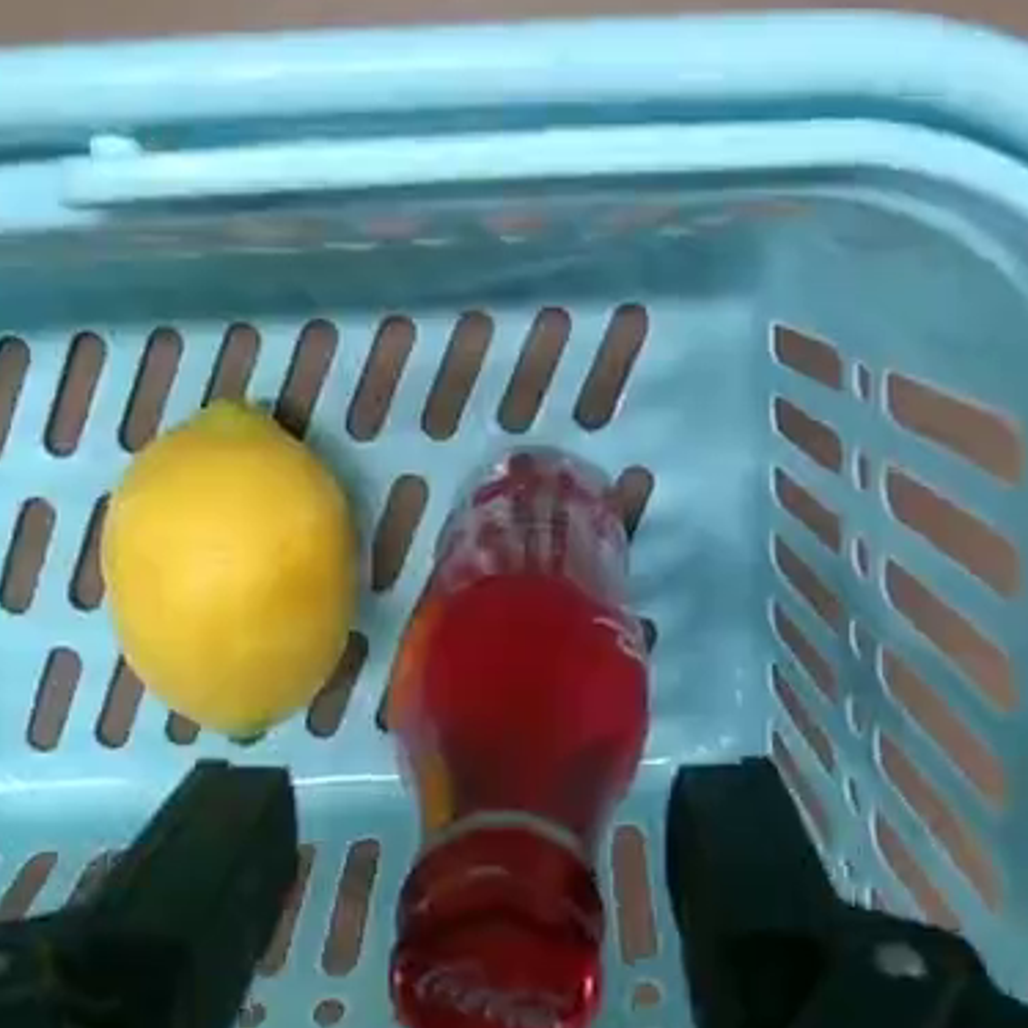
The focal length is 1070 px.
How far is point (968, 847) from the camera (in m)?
0.189
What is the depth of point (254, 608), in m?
0.260
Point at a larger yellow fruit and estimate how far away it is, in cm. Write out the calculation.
Pixel: (226, 542)
Edge pixels: (130, 471), (332, 673)
Size in pixels = sqrt((332 - 130)^2 + (673 - 471)^2) = 286 px
Real size: about 7.3 cm
Depth = focal length * real size / size in pixels = 1070 * 7.3 / 286 = 27.3 cm
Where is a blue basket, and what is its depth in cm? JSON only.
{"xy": [916, 336], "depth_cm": 18.8}
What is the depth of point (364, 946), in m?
0.277
